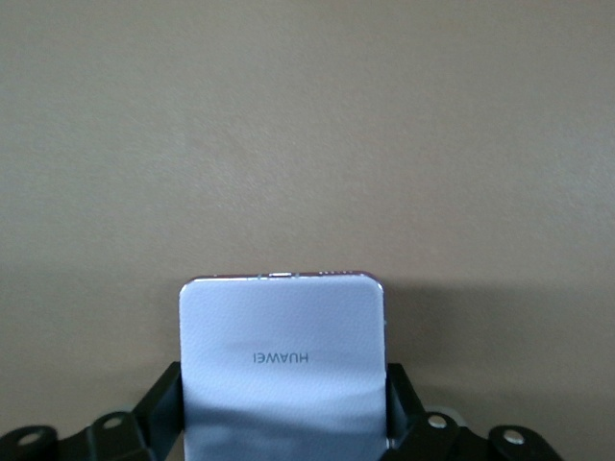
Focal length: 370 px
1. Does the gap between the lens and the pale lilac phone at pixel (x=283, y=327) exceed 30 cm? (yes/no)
no
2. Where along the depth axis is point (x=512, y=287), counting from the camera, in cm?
About 14.6 cm.
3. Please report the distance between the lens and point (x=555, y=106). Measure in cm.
Point (x=555, y=106) sits about 14.6 cm away.
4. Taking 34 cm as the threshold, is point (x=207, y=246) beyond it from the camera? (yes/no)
no
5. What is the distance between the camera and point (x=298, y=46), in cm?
Roughly 15.0 cm.
